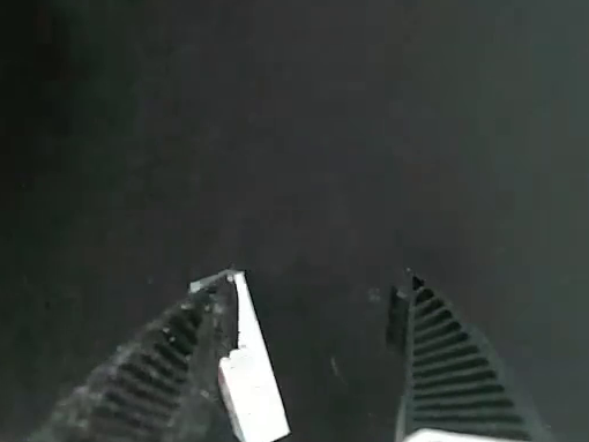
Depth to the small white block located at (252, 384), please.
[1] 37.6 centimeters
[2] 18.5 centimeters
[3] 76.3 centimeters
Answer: [2] 18.5 centimeters
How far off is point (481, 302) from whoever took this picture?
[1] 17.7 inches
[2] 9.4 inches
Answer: [2] 9.4 inches
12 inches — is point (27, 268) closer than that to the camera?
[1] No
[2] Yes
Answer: [2] Yes
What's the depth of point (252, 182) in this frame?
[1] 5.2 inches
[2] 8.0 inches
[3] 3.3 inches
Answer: [2] 8.0 inches
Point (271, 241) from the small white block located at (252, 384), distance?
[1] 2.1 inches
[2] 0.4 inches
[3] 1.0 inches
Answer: [1] 2.1 inches
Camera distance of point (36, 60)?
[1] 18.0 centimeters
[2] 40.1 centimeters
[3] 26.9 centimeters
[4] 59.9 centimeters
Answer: [1] 18.0 centimeters
